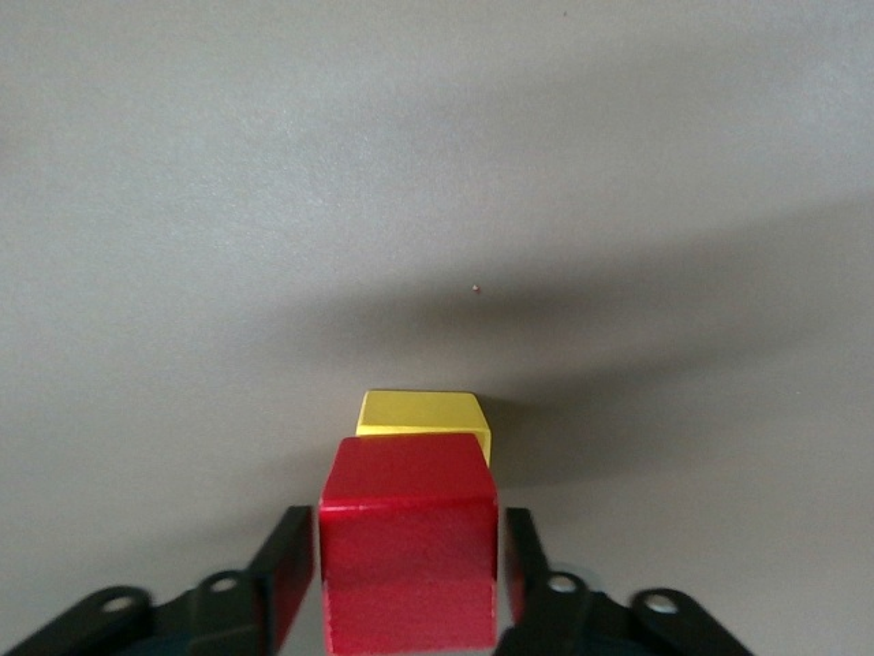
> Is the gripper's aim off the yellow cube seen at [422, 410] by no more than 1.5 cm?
nope
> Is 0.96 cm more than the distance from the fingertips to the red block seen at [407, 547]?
nope
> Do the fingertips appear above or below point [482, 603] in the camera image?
above
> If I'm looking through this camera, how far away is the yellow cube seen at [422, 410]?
21.2 cm
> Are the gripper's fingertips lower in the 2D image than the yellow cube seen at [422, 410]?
yep
